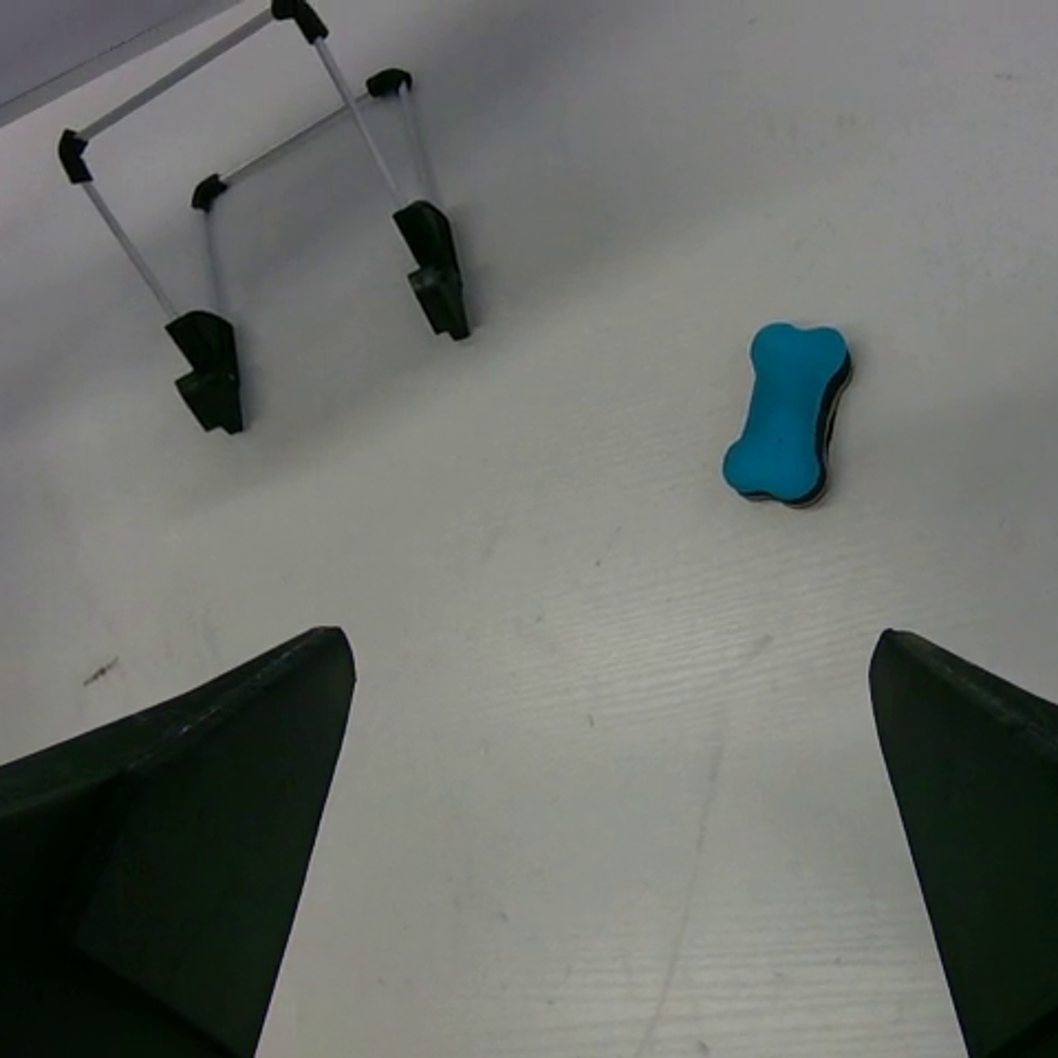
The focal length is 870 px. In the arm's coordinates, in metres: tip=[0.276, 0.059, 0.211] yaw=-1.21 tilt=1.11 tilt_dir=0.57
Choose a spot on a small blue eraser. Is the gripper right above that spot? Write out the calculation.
Small blue eraser: at (803, 369)
Going straight down, the gripper lands at: (813, 673)
Gap right in the image ~ 0.005 m
Gap up in the image ~ 0.118 m
Image right, in the arm's axes = (cos(yaw), sin(yaw)) = (cos(-1.21), sin(-1.21)) = (0.353, -0.936)
Image up, in the arm's axes = (-sin(yaw), cos(yaw)) = (0.936, 0.353)
Move = gap right * image right + gap up * image up = 0.005 * (0.353, -0.936) + 0.118 * (0.936, 0.353) = (0.112, 0.037) m
Goal = tip + move = (0.276, 0.059) + (0.112, 0.037) = (0.388, 0.096) m
Distance to move = sqrt(0.112**2 + 0.037**2) = 0.118 m
Lined up (within 0.02 m)? 0.118 >= 0.02, so no
